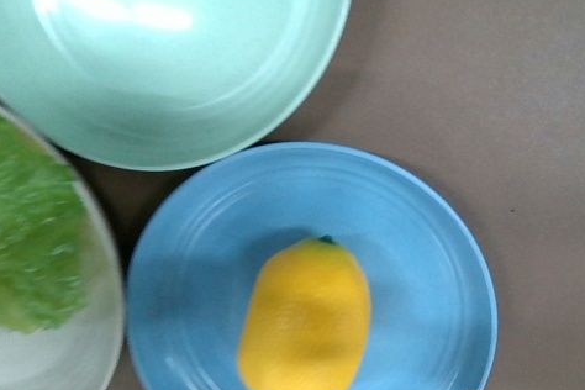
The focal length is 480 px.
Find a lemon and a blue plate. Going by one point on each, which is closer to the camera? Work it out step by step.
Lemon: at (307, 325), depth ≈ 21.7 cm
Blue plate: at (443, 288), depth ≈ 25.6 cm
Compare the depths: 21.7 < 25.6
Closer to the camera: lemon
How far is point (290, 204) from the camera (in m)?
0.252
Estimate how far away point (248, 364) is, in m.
0.222
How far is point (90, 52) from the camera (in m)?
0.243
